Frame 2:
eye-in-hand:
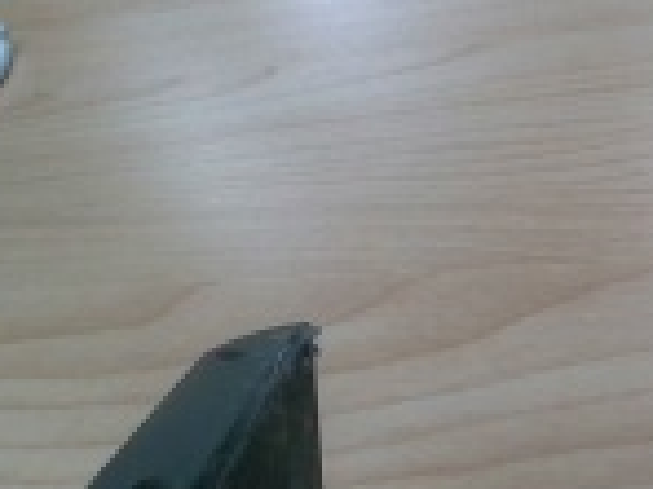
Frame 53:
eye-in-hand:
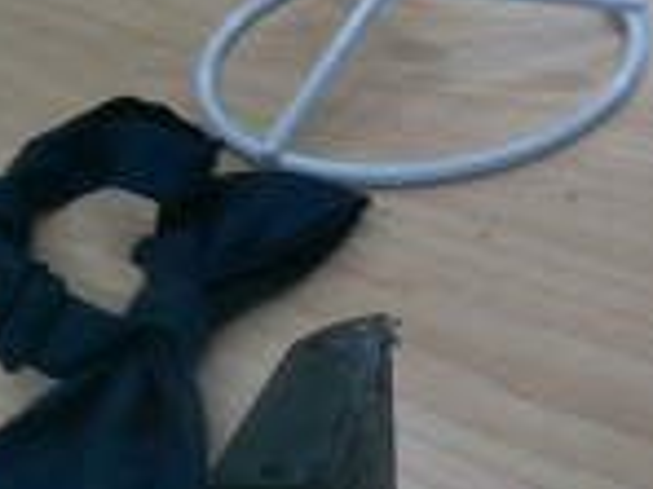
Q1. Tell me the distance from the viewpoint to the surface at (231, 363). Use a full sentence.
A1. The z-distance from the camera to the surface at (231, 363) is 219 mm.

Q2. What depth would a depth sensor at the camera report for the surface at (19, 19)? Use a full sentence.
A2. The z-distance from the camera to the surface at (19, 19) is 367 mm.

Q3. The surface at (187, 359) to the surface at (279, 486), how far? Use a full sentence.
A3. The surface at (187, 359) and the surface at (279, 486) sit about 138 mm from each other.

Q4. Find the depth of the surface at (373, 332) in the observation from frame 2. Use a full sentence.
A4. Relative to the camera, the surface at (373, 332) in the observation from frame 2 sits at a depth of 201 mm.

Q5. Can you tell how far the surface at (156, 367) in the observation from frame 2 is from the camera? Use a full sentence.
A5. From the look of it, the surface at (156, 367) in the observation from frame 2 is 216 mm from the camera.

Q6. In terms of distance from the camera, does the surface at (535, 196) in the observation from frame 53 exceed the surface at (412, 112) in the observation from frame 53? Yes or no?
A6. No

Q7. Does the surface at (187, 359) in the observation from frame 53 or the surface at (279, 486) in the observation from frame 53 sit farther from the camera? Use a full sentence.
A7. Between the surface at (187, 359) in the observation from frame 53 and the surface at (279, 486) in the observation from frame 53, the one lying at greater depth is the surface at (187, 359) in the observation from frame 53.

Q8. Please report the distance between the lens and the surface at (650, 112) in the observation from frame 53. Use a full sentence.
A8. The camera depth at the surface at (650, 112) in the observation from frame 53 is 258 mm.

